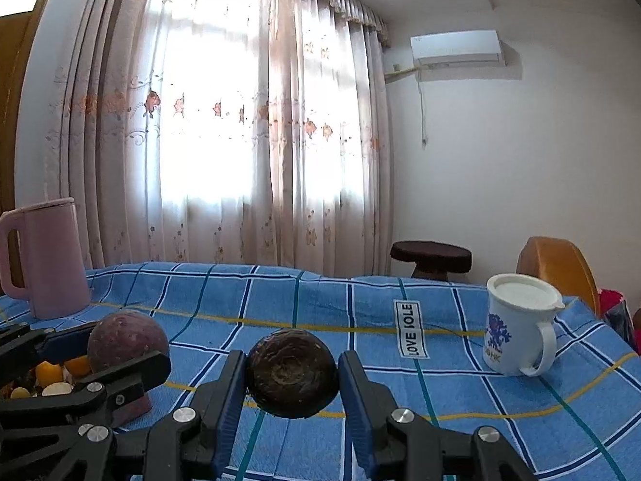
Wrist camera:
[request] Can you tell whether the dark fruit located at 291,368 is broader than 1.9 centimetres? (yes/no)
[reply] Yes
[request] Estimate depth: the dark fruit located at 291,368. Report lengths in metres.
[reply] ~0.113 metres
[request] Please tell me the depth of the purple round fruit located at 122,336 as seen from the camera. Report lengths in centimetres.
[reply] ~13.1 centimetres
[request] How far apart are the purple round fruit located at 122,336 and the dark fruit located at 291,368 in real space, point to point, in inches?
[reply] ~3.5 inches
